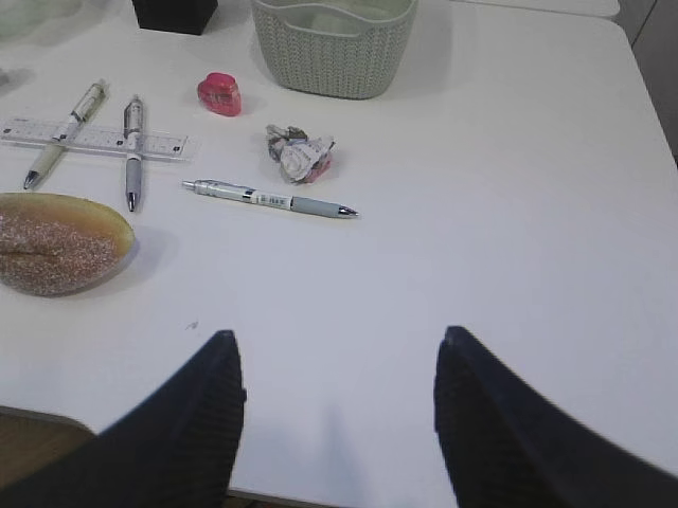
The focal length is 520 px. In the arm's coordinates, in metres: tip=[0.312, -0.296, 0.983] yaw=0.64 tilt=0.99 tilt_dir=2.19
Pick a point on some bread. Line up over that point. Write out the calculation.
Bread: at (61, 242)
Going straight down, the gripper lands at: (314, 476)
Offset right in the picture ≈ -0.165 m
Offset up in the picture ≈ 0.135 m
Picture right, in the arm's axes = (cos(yaw), sin(yaw)) = (cos(0.64), sin(0.64)) = (0.802, 0.597)
Picture up, in the arm's axes = (-sin(yaw), cos(yaw)) = (-0.597, 0.802)
Move = offset right × picture right + offset up × picture up = -0.165 × (0.802, 0.597) + 0.135 × (-0.597, 0.802) = (-0.213, 0.010) m
New position = tip + move = (0.312, -0.296) + (-0.213, 0.010) = (0.099, -0.286) m
Length of the move = √((-0.213)² + 0.010²) = 0.213 m
Lined up to begin with (within 0.02 m)? 0.213 ≥ 0.02, so no
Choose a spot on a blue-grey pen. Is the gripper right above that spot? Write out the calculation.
Blue-grey pen: at (135, 108)
Going straight down, the gripper lands at: (314, 476)
Offset right in the picture ≈ -0.171 m
Offset up in the picture ≈ 0.320 m
Picture right, in the arm's axes = (cos(yaw), sin(yaw)) = (cos(0.64), sin(0.64)) = (0.802, 0.597)
Picture up, in the arm's axes = (-sin(yaw), cos(yaw)) = (-0.597, 0.802)
Move = offset right × picture right + offset up × picture up = -0.171 × (0.802, 0.597) + 0.320 × (-0.597, 0.802) = (-0.328, 0.155) m
New position = tip + move = (0.312, -0.296) + (-0.328, 0.155) = (-0.016, -0.141) m
Length of the move = √((-0.328)² + 0.155²) = 0.363 m
Lined up (within 0.02 m)? 0.363 ≥ 0.02, so no
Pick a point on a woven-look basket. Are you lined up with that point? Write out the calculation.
Woven-look basket: at (337, 48)
Going straight down, the gripper lands at: (314, 476)
Offset right in the picture ≈ 0.015 m
Offset up in the picture ≈ 0.350 m
Picture right, in the arm's axes = (cos(yaw), sin(yaw)) = (cos(0.64), sin(0.64)) = (0.802, 0.597)
Picture up, in the arm's axes = (-sin(yaw), cos(yaw)) = (-0.597, 0.802)
Move = offset right × picture right + offset up × picture up = 0.015 × (0.802, 0.597) + 0.350 × (-0.597, 0.802) = (-0.197, 0.290) m
New position = tip + move = (0.312, -0.296) + (-0.197, 0.290) = (0.115, -0.006) m
Length of the move = √((-0.197)² + 0.290²) = 0.351 m
Lined up (within 0.02 m)? 0.351 ≥ 0.02, so no
